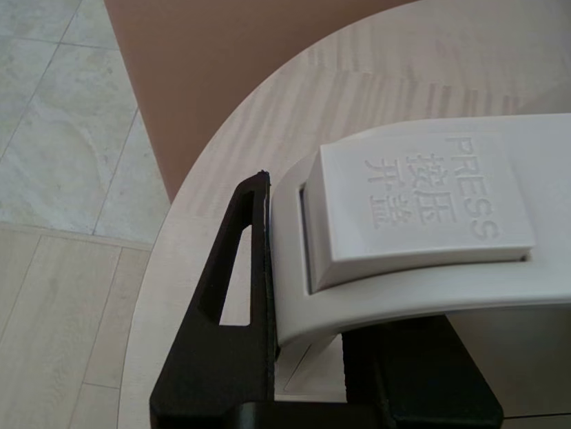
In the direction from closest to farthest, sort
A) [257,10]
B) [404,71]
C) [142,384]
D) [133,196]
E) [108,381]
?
1. [142,384]
2. [404,71]
3. [257,10]
4. [108,381]
5. [133,196]

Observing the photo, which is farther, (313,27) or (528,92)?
(313,27)

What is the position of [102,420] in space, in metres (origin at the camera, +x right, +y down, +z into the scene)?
(-0.372, 0.418, 0.891)

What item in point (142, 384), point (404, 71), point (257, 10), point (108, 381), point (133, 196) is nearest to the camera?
point (142, 384)

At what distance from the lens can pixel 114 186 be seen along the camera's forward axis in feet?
3.703

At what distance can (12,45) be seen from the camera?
1333mm

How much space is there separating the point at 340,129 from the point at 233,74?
0.270 metres

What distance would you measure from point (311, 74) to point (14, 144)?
1.134 m

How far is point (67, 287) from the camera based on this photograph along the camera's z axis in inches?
39.40

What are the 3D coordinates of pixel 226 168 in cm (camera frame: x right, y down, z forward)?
(-3.7, -2.8, 27.5)

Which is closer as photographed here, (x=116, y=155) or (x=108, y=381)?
(x=108, y=381)

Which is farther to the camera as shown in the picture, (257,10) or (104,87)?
(104,87)

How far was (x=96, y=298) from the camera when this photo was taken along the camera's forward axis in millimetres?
995

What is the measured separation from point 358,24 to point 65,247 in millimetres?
936

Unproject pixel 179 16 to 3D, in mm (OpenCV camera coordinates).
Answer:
(-112, -209, 465)

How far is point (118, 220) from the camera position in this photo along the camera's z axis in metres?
1.084

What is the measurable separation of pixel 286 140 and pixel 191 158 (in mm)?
440

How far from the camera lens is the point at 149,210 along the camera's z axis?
1102mm

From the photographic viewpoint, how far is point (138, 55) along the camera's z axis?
522 mm

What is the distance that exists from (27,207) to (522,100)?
111.2 cm

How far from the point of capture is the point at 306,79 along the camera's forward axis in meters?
0.315

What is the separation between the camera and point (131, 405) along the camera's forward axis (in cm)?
20.7

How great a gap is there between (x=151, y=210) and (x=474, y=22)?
90.1 cm
